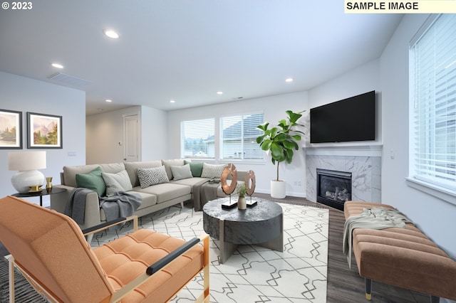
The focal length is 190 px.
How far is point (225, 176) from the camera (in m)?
2.250
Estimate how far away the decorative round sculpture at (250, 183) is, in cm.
235.2
